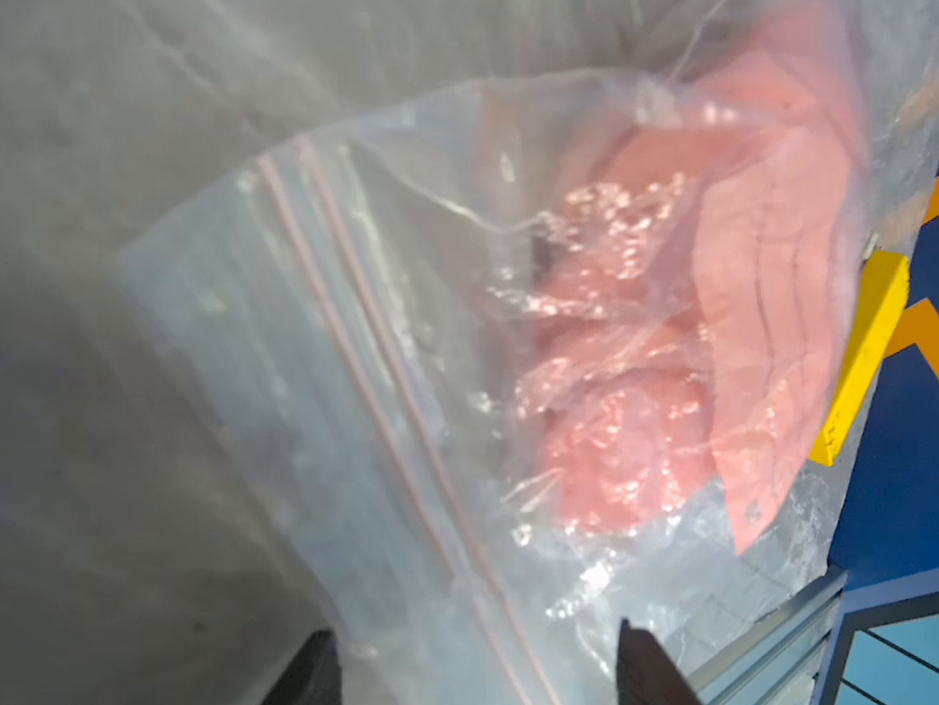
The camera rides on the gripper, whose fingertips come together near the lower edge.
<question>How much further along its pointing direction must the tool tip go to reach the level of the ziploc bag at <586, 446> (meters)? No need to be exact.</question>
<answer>0.03 meters</answer>
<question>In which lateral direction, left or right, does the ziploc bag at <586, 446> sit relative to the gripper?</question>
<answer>right</answer>
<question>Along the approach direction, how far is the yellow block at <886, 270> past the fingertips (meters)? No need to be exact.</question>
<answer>0.18 meters</answer>
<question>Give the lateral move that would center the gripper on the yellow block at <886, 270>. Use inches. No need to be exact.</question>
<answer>7 inches to the right</answer>
